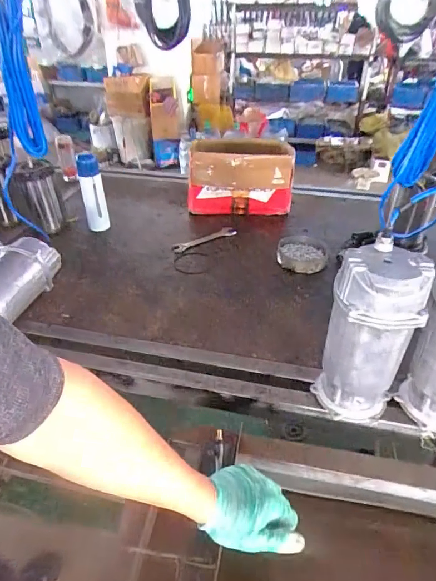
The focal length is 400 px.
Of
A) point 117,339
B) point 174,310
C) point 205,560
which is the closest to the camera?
point 205,560

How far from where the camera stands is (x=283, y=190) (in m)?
1.369

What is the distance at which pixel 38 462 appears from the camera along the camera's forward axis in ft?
1.281

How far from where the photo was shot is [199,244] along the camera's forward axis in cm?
122.6

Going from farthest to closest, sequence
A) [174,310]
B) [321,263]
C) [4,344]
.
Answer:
[321,263] → [174,310] → [4,344]

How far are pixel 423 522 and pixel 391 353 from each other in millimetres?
318

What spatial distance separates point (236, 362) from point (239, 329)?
0.384 feet

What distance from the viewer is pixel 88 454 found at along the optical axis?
40.6 cm

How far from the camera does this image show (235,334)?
0.915 metres

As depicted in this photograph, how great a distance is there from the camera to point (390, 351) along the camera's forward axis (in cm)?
60.0

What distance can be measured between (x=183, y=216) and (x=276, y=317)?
0.629 m

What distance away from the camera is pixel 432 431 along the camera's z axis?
690mm

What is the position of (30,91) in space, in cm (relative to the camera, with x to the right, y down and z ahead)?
(-44.2, -46.9, 93.7)

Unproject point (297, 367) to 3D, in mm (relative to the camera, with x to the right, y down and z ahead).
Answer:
(162, 157, 812)

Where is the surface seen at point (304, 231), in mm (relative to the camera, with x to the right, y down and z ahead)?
(287, -197, 1320)

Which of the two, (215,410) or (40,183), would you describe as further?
(40,183)

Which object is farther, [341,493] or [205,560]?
[341,493]

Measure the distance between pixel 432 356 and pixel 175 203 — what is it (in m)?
1.040

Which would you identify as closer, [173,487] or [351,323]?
[173,487]

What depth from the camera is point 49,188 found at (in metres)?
1.270

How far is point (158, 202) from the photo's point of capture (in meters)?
1.455

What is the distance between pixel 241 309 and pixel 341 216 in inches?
35.72

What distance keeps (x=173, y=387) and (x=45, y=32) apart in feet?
2.665
